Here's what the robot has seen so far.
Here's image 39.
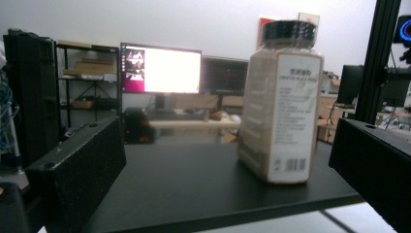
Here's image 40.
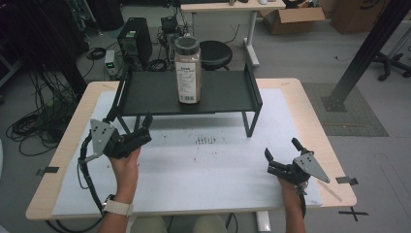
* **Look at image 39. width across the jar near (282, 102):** 3.5 in
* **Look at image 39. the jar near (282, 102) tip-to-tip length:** 7.1 in
